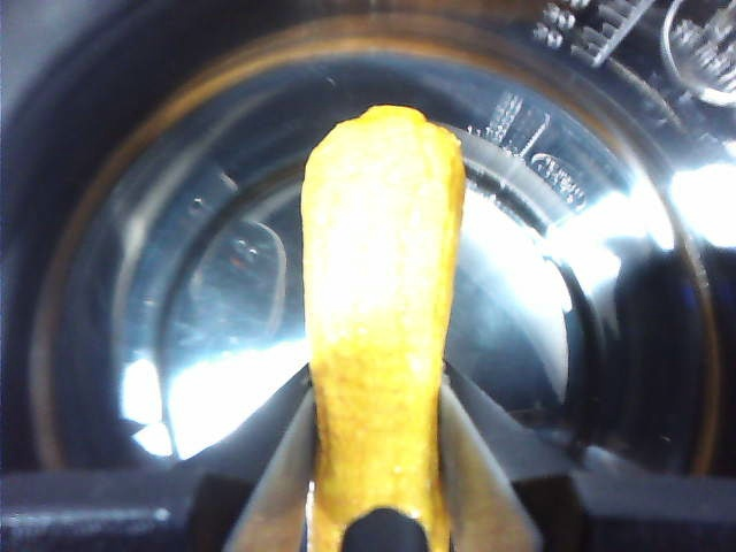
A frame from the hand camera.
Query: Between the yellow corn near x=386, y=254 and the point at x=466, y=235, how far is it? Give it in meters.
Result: around 0.069 meters
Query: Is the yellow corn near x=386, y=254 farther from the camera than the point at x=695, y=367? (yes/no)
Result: no
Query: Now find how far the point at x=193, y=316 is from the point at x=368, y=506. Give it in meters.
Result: around 0.087 meters
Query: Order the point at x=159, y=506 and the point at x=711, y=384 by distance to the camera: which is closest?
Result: the point at x=159, y=506
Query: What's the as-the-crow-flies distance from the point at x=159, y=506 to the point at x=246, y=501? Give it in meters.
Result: around 0.020 meters
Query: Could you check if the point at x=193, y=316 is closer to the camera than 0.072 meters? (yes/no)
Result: no
